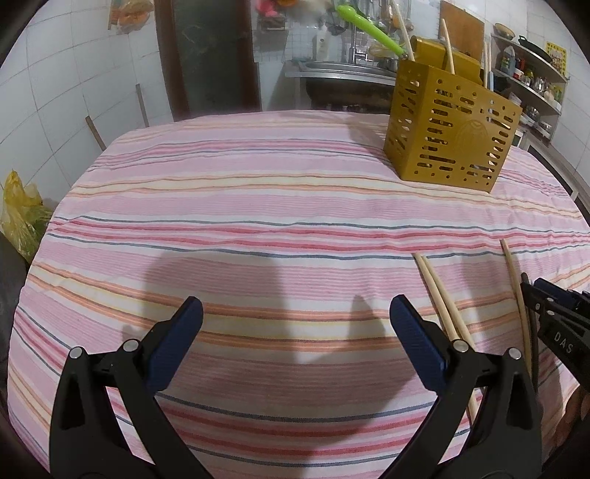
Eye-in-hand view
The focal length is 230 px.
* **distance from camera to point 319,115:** 0.331m
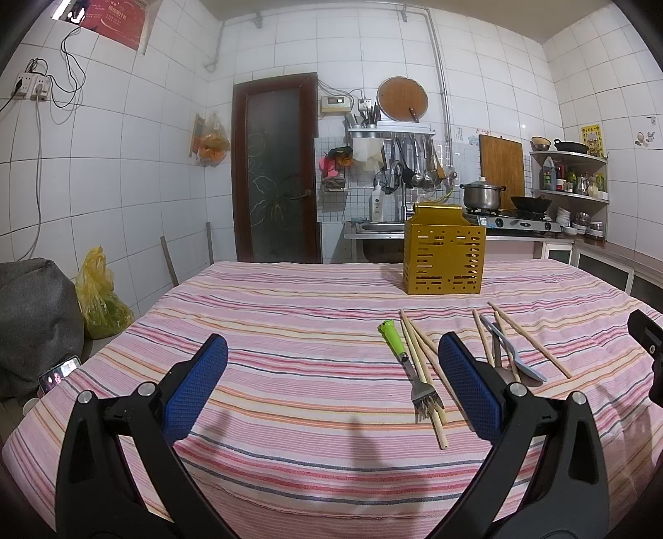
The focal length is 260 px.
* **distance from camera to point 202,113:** 1.537m
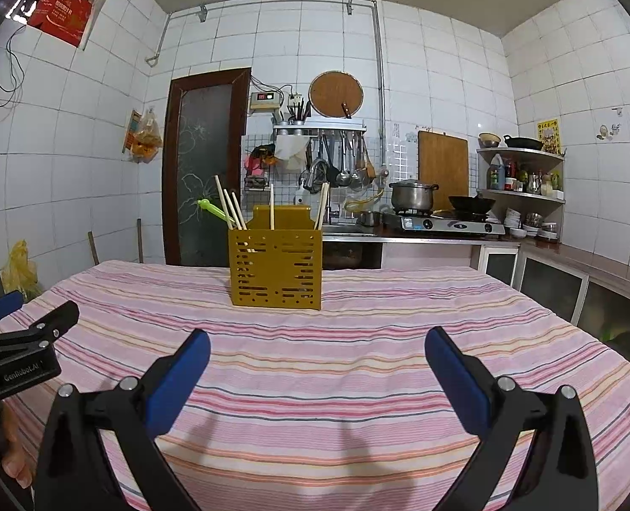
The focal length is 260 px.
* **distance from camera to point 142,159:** 1.567m
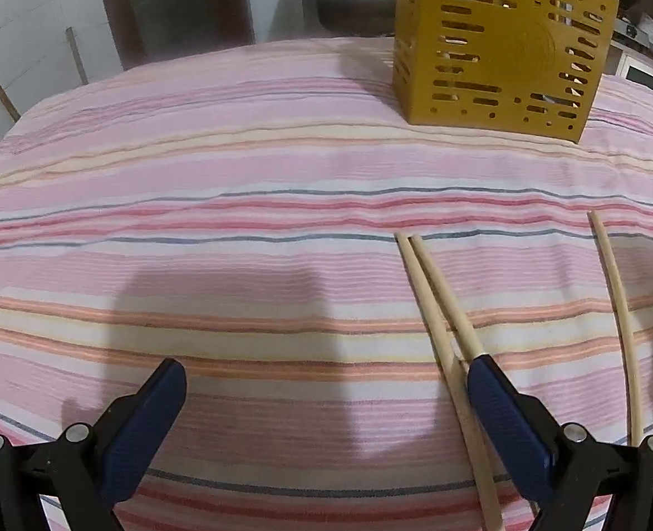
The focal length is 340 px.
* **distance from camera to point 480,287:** 0.135m
